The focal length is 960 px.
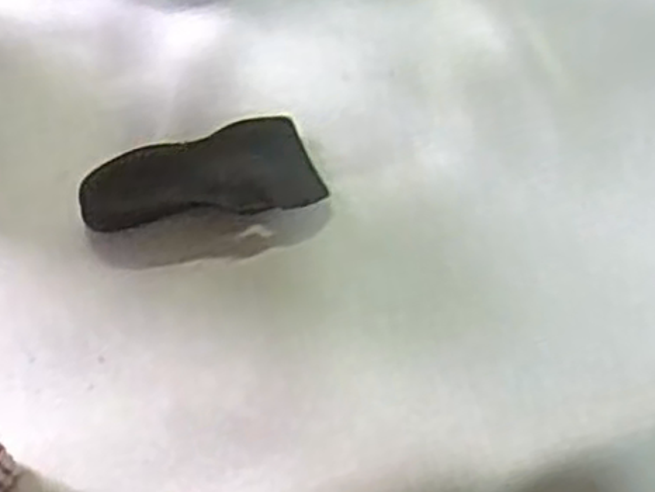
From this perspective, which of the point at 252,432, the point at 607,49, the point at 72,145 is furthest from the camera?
the point at 607,49

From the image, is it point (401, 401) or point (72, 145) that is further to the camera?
point (72, 145)

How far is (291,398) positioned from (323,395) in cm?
1.4

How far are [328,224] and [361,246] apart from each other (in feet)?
0.069

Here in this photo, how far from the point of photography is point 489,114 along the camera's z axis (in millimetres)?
522

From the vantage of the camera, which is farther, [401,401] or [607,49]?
[607,49]

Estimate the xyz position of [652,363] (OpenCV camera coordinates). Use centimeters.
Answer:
(14.5, 5.2, 44.2)

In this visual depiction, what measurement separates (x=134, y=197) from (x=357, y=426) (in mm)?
159

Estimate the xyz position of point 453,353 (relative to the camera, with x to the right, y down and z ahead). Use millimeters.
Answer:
(56, 48, 444)

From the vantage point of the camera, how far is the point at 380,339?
0.445 meters

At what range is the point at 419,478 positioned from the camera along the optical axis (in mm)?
407

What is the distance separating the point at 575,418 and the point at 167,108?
26.6 centimetres

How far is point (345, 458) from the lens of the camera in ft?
1.342

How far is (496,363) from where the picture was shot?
441mm

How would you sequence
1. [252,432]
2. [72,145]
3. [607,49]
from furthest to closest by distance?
[607,49] → [72,145] → [252,432]

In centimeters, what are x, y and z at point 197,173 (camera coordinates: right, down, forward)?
(-6.7, -3.7, 48.6)

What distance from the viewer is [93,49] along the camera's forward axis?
55.1 centimetres

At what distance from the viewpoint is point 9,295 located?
0.455m

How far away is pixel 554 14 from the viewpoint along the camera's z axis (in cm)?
59.2

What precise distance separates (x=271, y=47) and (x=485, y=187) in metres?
0.158

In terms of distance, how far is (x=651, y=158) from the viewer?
0.517 metres

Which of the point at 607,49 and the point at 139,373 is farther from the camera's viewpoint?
the point at 607,49

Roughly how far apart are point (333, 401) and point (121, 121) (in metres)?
0.199
